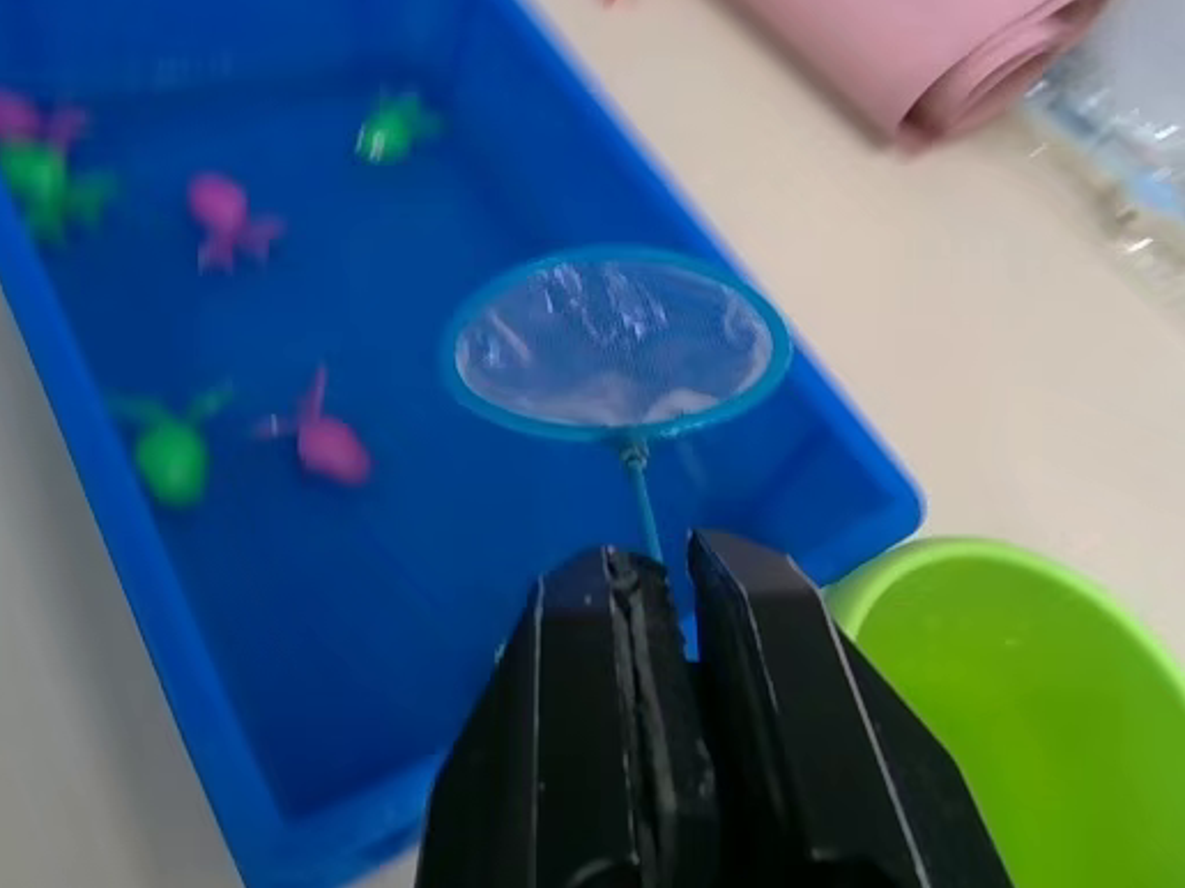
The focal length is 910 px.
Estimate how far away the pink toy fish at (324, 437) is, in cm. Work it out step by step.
True span ≈ 3.0 cm
Edge pixels: (300, 412), (365, 480)
Span in pixels = √((365 - 300)² + (480 - 412)²) = 94 px
Distance = focal length × true span / span in pixels = 910 × 3.0 / 94 = 29.0 cm
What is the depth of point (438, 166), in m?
0.363
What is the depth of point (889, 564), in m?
0.214
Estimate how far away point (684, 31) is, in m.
0.496
